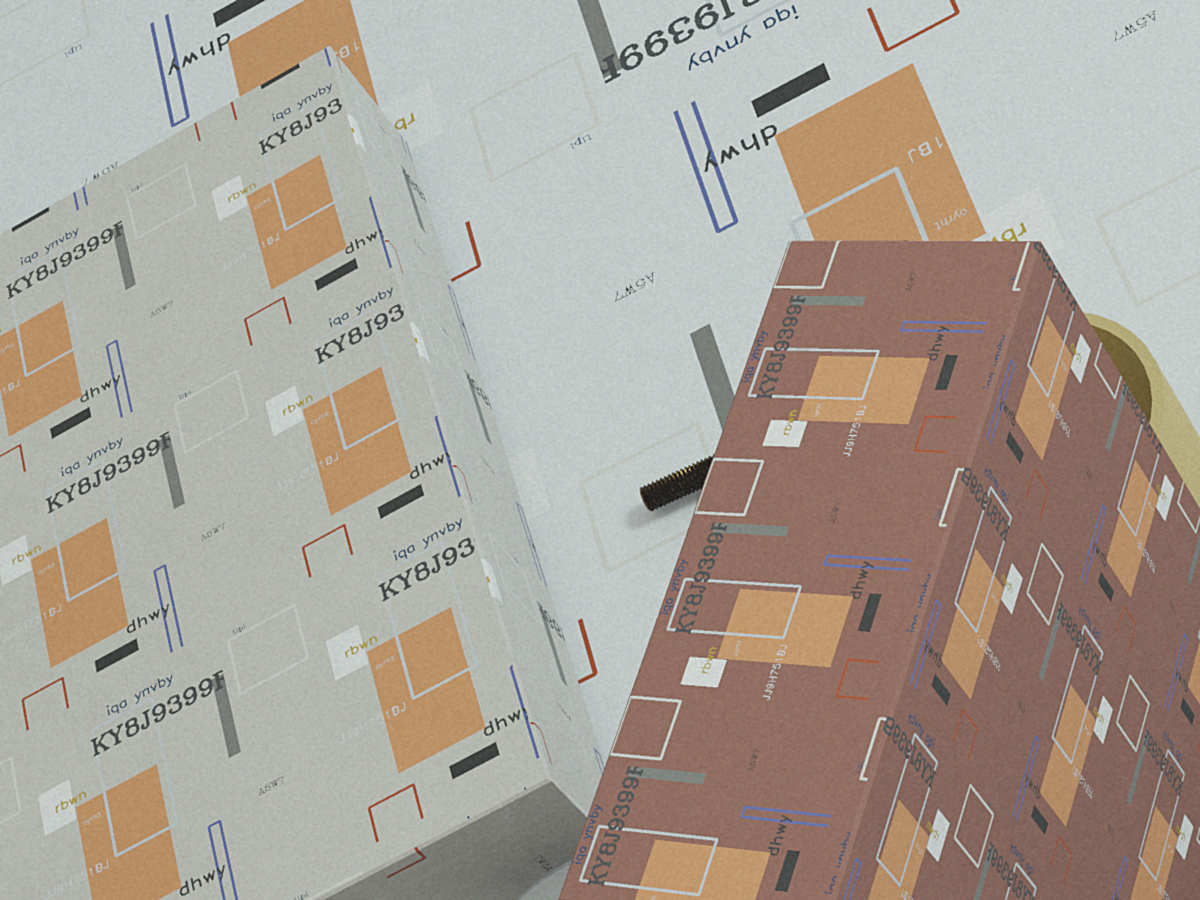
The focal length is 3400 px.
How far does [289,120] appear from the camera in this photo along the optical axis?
1.041m

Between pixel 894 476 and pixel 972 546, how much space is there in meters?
0.020

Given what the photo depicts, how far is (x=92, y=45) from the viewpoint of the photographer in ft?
3.914

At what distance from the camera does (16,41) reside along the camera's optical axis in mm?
1214

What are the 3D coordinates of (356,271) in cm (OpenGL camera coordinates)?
(-7.1, 5.2, -99.0)

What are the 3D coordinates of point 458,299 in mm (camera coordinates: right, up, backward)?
(-43, 46, -1041)

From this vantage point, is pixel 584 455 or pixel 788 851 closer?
pixel 788 851

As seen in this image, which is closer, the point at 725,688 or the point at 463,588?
the point at 725,688

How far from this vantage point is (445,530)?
0.918 metres

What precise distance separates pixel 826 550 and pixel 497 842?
0.827ft

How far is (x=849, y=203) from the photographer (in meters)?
0.990

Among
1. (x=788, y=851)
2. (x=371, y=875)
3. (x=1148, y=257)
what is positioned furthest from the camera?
(x=1148, y=257)

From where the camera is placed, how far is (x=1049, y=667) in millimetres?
670

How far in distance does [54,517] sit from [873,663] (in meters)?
0.425

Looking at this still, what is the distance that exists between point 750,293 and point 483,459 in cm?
9.4

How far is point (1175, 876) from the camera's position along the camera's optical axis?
0.728 metres

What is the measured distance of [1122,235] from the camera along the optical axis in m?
0.937

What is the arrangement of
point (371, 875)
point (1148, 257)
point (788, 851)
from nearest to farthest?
1. point (788, 851)
2. point (371, 875)
3. point (1148, 257)

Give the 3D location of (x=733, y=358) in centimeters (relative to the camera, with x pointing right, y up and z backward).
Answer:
(3.8, 2.6, -97.7)

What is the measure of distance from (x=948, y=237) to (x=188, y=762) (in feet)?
0.853

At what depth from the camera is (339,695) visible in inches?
35.54

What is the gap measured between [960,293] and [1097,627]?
7.8cm
